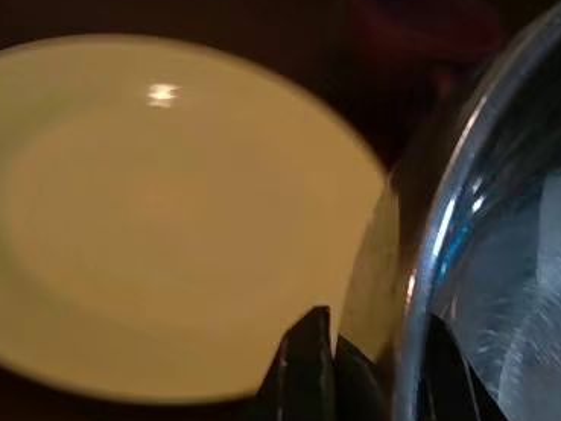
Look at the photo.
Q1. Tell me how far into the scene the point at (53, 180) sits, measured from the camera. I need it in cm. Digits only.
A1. 27.1

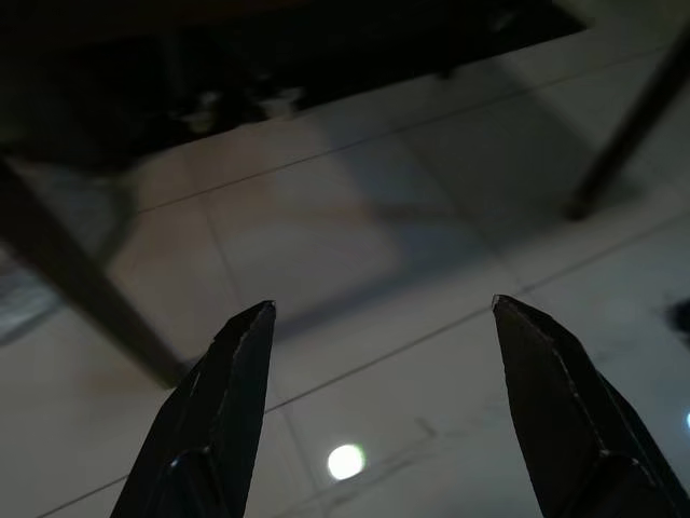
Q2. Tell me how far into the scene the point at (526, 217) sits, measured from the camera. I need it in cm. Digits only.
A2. 102.3

